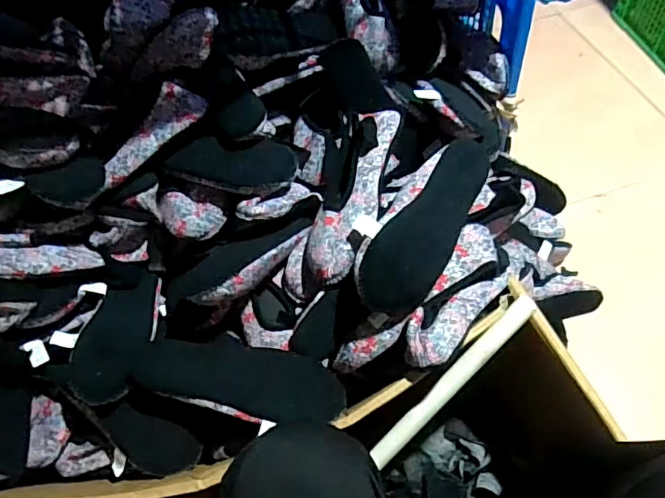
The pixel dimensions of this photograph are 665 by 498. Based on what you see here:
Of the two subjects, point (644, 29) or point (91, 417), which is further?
point (644, 29)

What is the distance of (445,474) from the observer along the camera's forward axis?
2.417 ft

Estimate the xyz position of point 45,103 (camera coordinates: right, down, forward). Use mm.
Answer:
(-386, -195, 717)

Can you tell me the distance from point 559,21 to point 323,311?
1.275m

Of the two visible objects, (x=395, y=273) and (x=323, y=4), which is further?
(x=323, y=4)

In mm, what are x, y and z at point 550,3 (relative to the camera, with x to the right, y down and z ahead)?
(633, -714, 1523)

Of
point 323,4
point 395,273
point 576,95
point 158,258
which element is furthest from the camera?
point 576,95

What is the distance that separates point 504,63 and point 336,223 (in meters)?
0.394

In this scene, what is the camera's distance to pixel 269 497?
398mm

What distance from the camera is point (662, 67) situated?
1.328m

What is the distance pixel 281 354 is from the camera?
0.655 meters

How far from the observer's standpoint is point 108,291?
749mm

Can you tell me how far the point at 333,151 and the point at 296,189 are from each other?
2.87 inches

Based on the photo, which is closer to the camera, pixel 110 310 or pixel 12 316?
pixel 12 316

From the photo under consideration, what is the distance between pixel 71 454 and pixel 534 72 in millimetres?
1295

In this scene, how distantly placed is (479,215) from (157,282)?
0.474m

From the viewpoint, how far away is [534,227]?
2.974ft

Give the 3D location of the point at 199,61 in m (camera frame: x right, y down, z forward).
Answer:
(-0.198, -0.280, 0.792)

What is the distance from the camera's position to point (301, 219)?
0.752 metres

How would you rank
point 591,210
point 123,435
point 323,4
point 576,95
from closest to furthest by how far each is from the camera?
point 123,435 < point 323,4 < point 591,210 < point 576,95

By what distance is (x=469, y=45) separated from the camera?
85.7cm

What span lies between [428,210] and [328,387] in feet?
0.788

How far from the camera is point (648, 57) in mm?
1373
